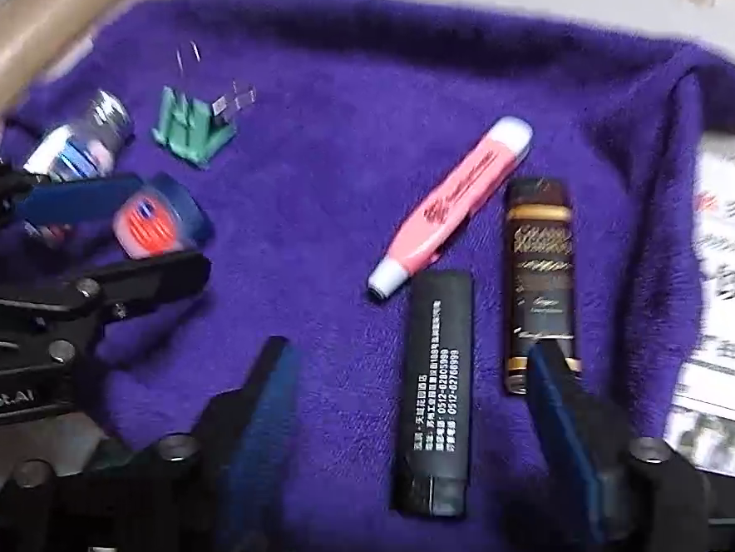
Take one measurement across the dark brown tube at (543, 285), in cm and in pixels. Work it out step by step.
True size ≈ 2.2 cm
Edge pixels: (506, 285), (574, 285)
Size in pixels = 574 − 506 = 68 px
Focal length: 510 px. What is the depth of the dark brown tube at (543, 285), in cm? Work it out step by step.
Depth = focal length × true size ÷ size in pixels = 510 × 2.2 ÷ 68 = 16.5 cm
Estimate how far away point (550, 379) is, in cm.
10.3
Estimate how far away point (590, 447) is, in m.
0.080
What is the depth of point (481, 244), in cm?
18.1
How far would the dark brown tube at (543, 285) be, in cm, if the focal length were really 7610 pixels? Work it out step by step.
Depth = focal length × true size ÷ size in pixels = 7610 × 2.2 ÷ 68 = 246.2 cm
